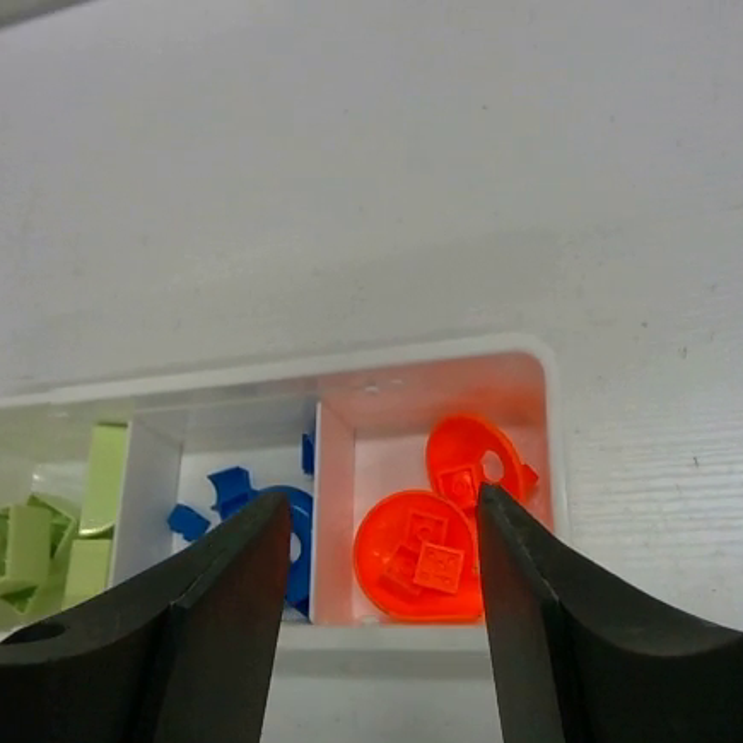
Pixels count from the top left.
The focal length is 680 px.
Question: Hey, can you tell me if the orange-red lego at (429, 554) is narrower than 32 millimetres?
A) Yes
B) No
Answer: A

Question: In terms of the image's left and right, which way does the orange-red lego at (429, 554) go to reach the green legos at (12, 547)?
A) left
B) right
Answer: A

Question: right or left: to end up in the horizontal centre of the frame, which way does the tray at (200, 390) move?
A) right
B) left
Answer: A

